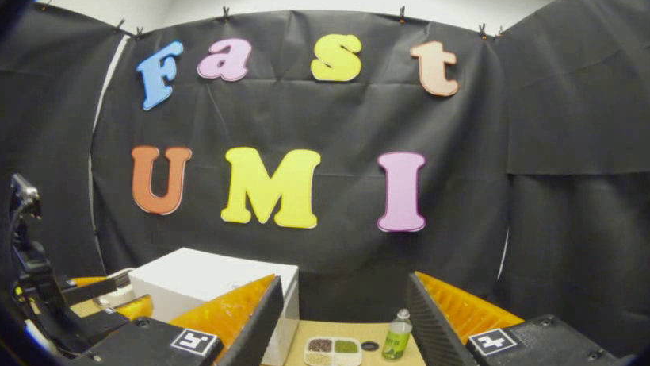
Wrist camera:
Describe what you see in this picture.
A gripper with two orange and black fingers faces a table holding a white box, a sectioned tray and a small bottle, with colorful letters on a black backdrop behind it.
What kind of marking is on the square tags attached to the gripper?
The tags have a black-and-white blocky pattern, like a printed marker code.
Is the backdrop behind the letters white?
No, the backdrop is black.
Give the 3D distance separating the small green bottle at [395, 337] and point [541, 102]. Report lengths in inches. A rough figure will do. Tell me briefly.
My estimate is 37 in.
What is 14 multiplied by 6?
14 multiplied by 6 is 84.
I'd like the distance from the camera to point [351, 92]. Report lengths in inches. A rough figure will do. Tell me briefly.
About 35 in.
